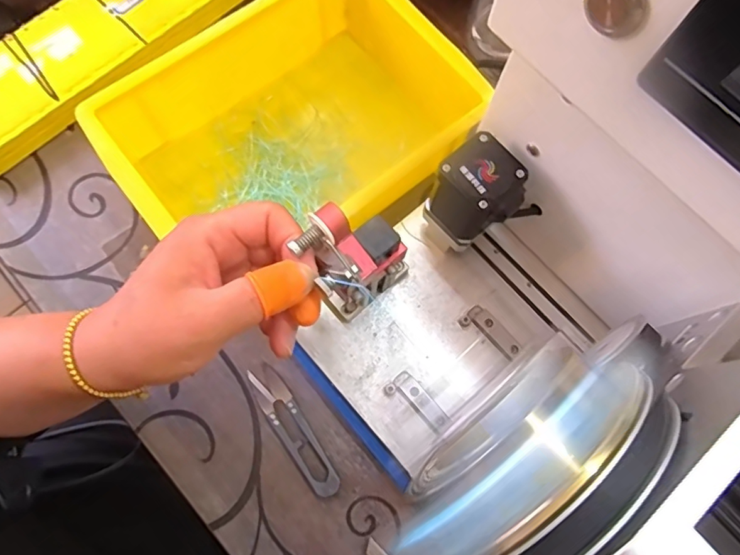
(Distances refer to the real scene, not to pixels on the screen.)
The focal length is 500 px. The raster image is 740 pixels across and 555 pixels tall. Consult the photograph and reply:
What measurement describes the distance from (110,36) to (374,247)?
0.326m

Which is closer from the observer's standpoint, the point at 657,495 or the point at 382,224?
the point at 657,495

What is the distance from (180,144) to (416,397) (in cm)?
27.9

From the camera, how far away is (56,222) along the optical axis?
0.394 metres

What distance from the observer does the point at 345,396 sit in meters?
0.343

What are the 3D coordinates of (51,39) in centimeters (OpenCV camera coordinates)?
(-26.5, -19.8, 41.5)

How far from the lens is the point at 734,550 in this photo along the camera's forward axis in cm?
29.5

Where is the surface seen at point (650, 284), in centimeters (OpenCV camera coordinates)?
(16.1, 0.4, 28.5)

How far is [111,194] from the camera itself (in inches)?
15.70

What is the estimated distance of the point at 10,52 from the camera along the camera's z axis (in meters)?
0.410

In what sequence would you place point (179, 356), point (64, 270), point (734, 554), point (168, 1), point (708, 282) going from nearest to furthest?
point (179, 356), point (708, 282), point (734, 554), point (64, 270), point (168, 1)

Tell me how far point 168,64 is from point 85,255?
0.158 m

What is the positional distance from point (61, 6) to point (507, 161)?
403 mm

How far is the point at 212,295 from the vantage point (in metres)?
0.229

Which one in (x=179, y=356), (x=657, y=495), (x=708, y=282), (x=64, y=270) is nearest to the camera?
(x=657, y=495)

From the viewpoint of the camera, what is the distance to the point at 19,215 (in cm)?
39.7

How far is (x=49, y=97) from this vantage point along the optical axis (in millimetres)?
397

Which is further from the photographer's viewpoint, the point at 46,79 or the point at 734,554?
the point at 46,79

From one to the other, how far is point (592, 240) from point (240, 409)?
0.870ft

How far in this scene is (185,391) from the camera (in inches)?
14.22

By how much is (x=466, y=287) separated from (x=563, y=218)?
8.2cm

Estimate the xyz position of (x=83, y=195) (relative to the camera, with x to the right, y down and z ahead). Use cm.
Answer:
(-23.2, -6.6, 40.3)
